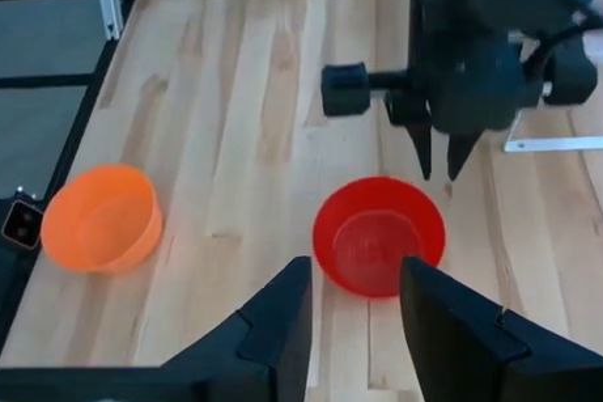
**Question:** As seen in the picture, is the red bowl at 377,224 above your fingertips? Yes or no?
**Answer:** Yes

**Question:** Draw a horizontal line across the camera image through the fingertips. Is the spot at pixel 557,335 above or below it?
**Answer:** Below

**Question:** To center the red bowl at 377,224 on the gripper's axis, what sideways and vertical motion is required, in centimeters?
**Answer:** 4.2 cm right; 11.4 cm down

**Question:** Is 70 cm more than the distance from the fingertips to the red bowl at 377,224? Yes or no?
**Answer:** Yes

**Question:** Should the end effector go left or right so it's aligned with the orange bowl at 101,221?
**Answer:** Left

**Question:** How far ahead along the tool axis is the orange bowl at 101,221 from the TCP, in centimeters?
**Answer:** Approximately 33.8 cm

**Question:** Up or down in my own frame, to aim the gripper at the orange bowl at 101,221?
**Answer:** Down

